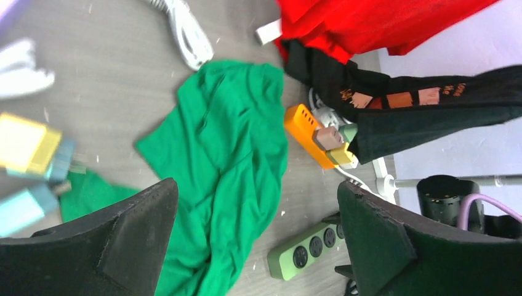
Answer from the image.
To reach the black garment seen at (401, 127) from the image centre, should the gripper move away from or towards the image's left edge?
away from
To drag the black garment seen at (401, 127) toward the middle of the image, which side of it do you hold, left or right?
left
